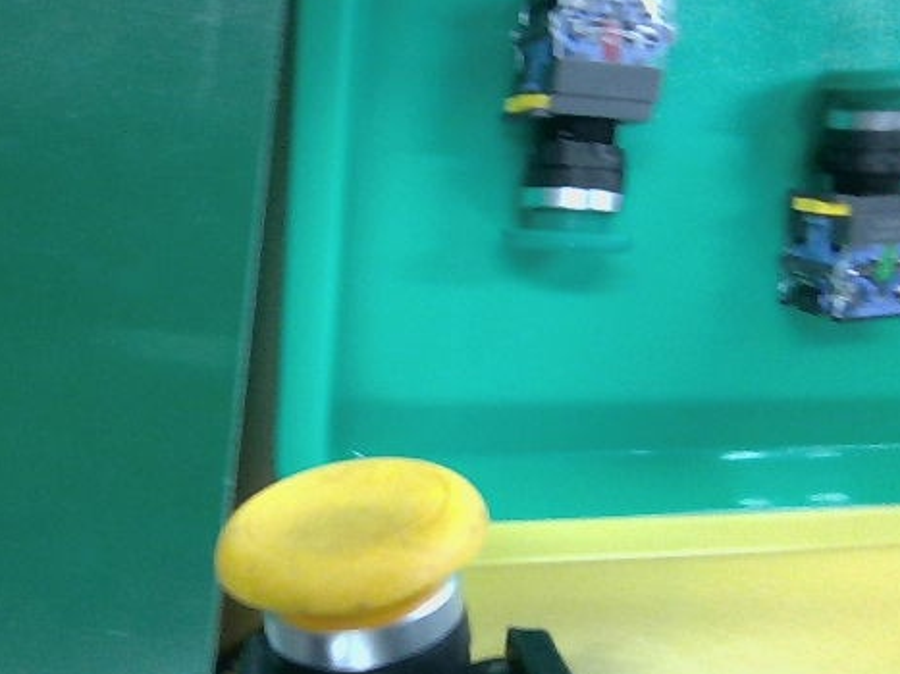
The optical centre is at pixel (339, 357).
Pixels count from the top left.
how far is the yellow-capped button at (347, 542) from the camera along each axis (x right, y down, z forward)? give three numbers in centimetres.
(0.1, 3.0, 14.7)
